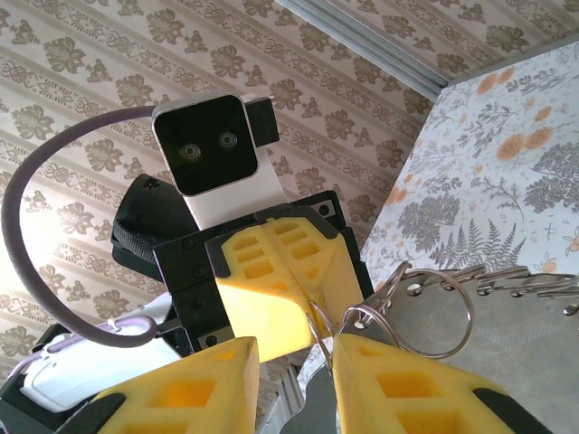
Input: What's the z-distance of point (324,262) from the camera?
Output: About 4.8 in
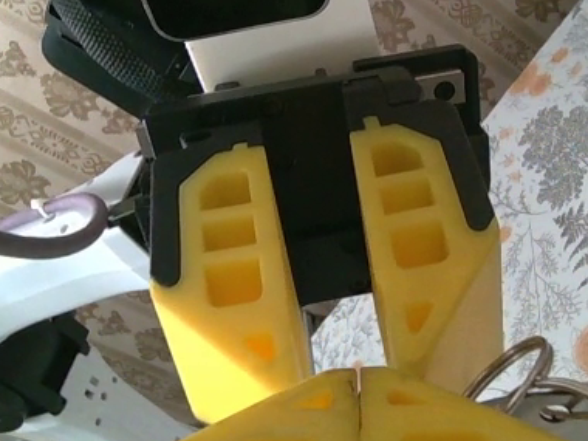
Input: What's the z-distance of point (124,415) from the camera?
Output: About 20.1 in
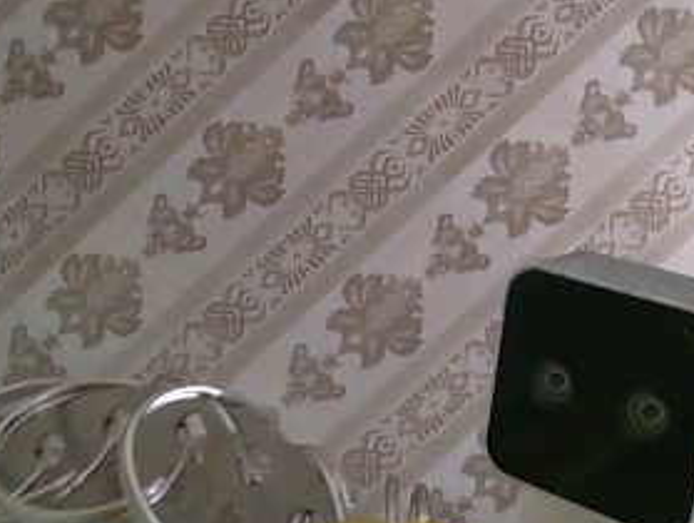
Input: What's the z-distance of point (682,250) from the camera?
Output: About 26.3 in
